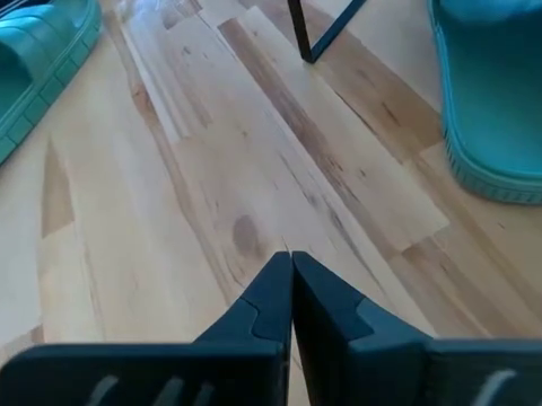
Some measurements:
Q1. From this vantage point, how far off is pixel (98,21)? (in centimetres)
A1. ~40.0 cm

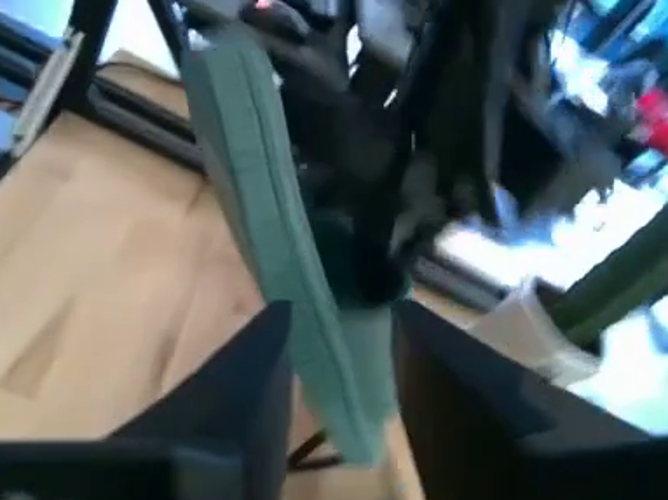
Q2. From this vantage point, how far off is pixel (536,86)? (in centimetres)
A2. ~26.0 cm

